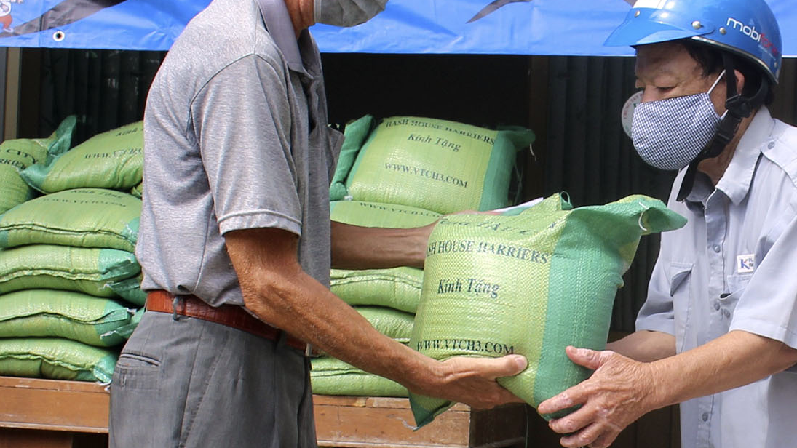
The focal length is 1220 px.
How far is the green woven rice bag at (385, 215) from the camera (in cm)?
367.6
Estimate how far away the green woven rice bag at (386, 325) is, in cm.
346.9
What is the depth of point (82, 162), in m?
3.932
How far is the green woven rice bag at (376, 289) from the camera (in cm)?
347.7
